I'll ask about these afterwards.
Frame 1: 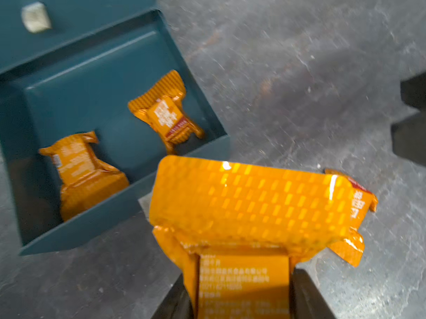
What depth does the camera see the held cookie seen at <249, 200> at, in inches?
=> 2.8 inches
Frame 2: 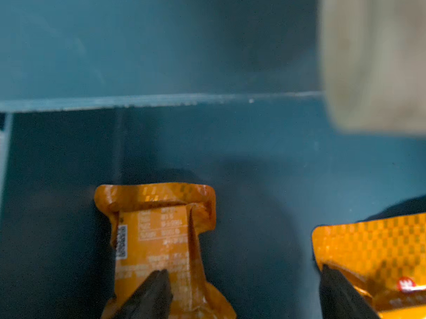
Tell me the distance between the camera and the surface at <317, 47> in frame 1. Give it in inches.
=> 12.0 inches
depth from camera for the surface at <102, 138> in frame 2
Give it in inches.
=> 4.9 inches
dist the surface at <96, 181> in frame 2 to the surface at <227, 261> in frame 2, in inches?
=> 2.9 inches
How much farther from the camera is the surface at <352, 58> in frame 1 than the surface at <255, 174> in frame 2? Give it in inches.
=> 6.6 inches
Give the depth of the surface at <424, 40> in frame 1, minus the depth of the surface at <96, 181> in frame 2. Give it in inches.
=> 6.8 inches
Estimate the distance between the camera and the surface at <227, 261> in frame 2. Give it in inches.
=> 4.7 inches
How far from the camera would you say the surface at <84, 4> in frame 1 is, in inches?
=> 8.4 inches
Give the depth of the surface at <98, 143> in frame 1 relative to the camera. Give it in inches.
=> 11.4 inches
